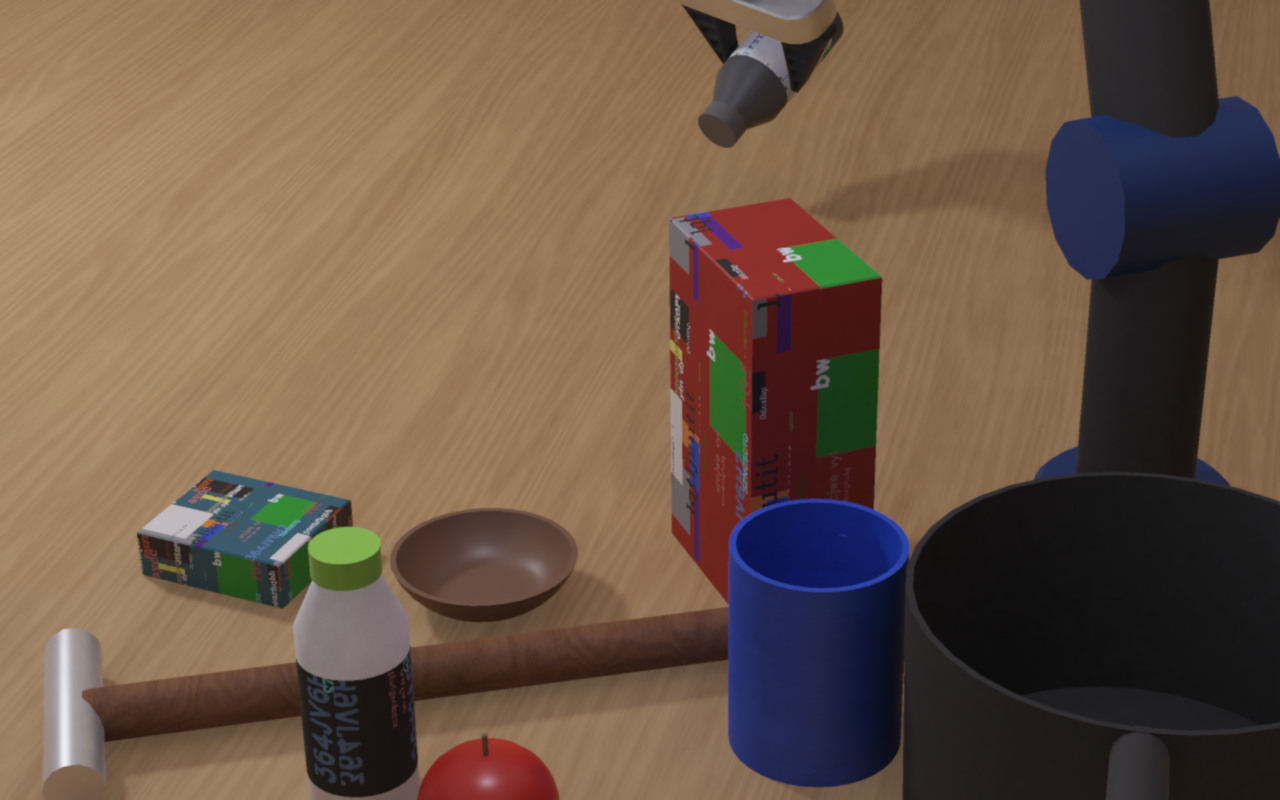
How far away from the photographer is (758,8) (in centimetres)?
152.0

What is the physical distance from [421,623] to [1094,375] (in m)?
0.35

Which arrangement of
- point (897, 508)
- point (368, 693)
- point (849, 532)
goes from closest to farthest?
point (368, 693) → point (849, 532) → point (897, 508)

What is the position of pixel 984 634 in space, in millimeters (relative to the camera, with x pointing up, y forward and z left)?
(-106, 1077, -155)

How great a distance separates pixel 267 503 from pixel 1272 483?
1.752ft

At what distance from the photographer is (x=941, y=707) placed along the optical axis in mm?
950

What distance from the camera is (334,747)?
3.327 ft

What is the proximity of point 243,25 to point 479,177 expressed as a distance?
1.319 ft

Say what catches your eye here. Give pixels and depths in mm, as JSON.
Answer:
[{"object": "box", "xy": [240, 537], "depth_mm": 1197}]

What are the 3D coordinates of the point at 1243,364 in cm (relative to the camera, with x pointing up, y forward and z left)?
(2.1, 141.0, -35.6)

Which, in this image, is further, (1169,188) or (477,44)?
(477,44)

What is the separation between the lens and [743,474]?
1.13 metres

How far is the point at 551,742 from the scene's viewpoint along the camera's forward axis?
3.555ft

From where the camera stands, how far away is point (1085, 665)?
110.5 cm

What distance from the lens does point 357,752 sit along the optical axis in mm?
1014

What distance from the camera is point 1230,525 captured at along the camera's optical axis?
105.5 centimetres

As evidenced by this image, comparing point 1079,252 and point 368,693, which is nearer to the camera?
point 368,693

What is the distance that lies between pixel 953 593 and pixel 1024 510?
49 millimetres
